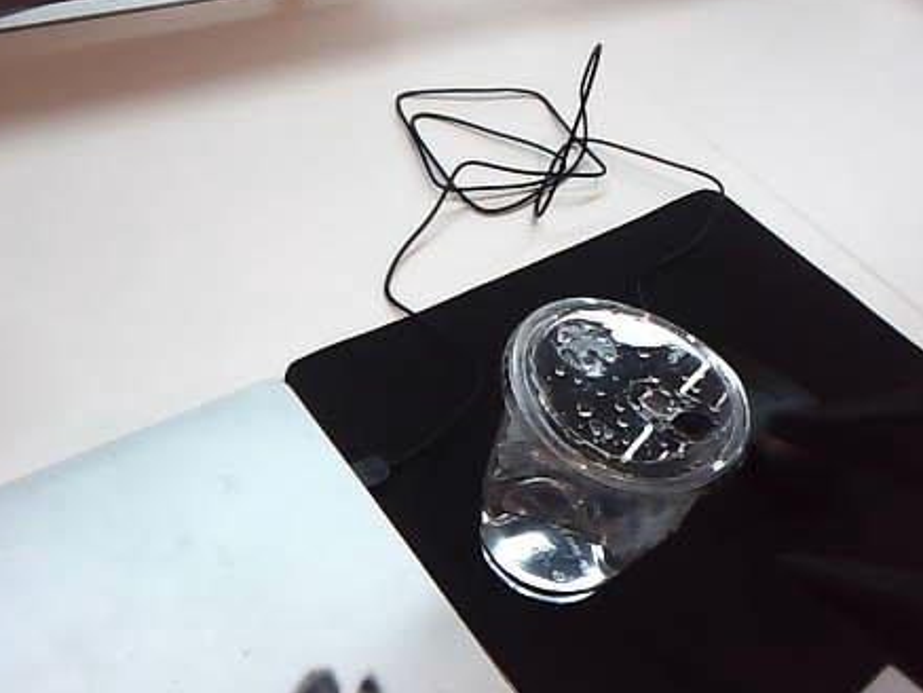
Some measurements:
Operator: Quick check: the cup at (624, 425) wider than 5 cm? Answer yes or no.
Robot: Yes
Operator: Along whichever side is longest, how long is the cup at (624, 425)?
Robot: 13 cm
